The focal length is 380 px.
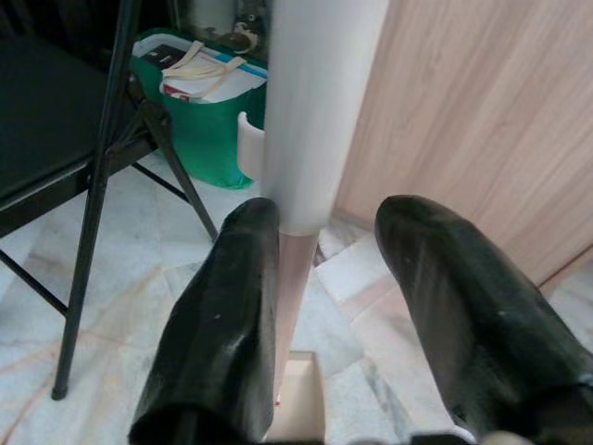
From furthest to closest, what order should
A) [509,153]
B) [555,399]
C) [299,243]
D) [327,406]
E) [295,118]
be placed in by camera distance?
[327,406] > [509,153] > [299,243] > [295,118] > [555,399]

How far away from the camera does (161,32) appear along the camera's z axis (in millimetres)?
996

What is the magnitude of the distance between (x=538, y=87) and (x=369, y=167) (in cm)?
32.0

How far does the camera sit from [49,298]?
59.8 cm

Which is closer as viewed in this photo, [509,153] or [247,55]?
[509,153]

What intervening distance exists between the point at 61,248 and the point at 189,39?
0.618 metres

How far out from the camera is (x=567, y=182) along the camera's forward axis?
61.5 centimetres

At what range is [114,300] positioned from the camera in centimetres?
78.6

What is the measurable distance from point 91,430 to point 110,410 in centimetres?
3.9

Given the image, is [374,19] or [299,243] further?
[299,243]

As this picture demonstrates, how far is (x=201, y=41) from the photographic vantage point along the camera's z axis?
999 millimetres

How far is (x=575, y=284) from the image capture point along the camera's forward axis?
36.64 inches

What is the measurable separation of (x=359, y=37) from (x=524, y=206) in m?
0.721

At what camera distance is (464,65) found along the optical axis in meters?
0.562

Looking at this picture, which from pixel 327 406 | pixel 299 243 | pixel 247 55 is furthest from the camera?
pixel 247 55

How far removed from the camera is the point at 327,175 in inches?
3.85

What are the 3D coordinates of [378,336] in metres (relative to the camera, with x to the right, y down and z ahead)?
(0.171, 0.251, 0.800)

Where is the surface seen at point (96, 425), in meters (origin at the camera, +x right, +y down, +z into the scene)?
(-0.346, 0.352, 0.640)

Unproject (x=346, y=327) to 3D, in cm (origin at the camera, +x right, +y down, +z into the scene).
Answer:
(10.3, 23.2, 80.6)

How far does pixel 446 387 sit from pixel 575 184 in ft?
2.272

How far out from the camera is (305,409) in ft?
2.220

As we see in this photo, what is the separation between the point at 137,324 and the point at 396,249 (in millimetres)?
786
